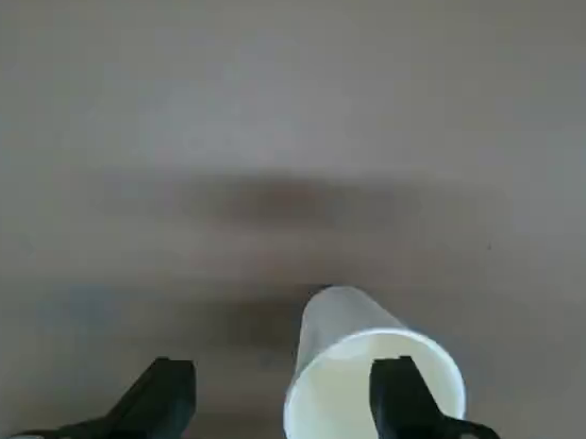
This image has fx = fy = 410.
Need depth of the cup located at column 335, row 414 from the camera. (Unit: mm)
209

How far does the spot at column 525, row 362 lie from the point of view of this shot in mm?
287

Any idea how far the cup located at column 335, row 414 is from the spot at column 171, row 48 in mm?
231

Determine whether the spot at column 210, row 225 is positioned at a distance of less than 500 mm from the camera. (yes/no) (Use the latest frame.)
yes

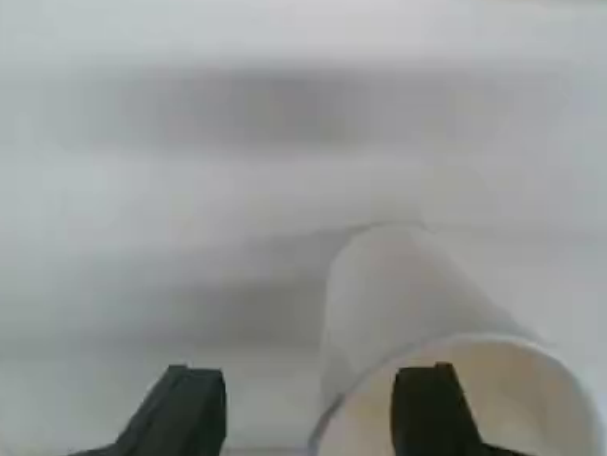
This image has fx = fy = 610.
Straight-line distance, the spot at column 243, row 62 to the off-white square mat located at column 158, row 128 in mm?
39

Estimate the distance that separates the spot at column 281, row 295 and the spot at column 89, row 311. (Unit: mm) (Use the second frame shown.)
75

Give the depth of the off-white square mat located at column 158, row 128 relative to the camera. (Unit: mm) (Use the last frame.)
221

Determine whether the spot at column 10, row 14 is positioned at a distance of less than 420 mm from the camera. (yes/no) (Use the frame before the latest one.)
yes

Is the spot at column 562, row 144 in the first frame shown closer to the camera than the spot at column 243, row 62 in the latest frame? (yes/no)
no

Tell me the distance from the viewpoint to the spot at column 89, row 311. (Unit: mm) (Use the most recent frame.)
245

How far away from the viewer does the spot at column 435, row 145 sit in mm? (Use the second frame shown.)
226

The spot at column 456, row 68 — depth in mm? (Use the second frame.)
216

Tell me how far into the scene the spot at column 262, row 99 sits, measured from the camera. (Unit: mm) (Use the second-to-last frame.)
261

